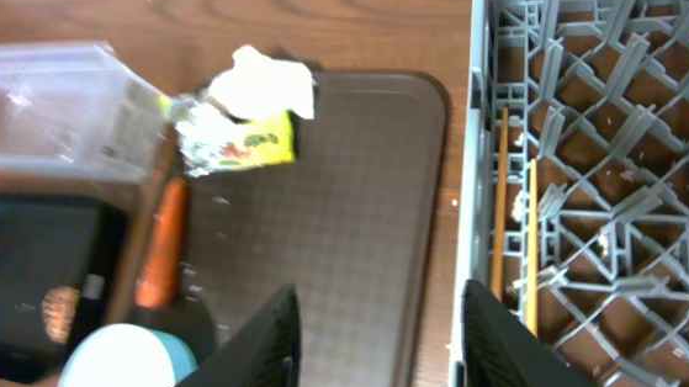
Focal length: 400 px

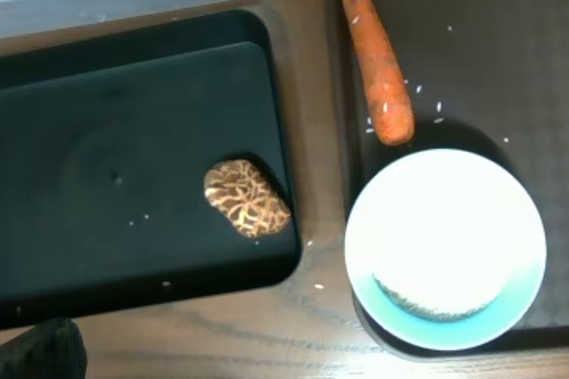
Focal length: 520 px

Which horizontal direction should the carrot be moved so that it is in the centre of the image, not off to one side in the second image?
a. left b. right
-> a
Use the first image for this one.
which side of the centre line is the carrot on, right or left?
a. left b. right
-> a
